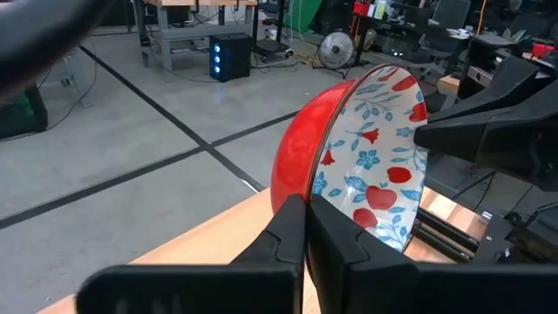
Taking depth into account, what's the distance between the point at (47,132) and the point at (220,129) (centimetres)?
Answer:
roughly 136.7 centimetres
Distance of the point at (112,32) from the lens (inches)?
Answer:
It's about 183.0 inches away.
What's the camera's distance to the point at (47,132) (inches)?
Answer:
The camera is 88.5 inches from the point at (47,132).
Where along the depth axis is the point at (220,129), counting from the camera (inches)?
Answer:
Estimated at 101.1 inches.
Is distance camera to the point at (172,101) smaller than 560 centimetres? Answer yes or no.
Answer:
yes
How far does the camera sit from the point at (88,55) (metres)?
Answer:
The point at (88,55) sits about 3.721 metres away.
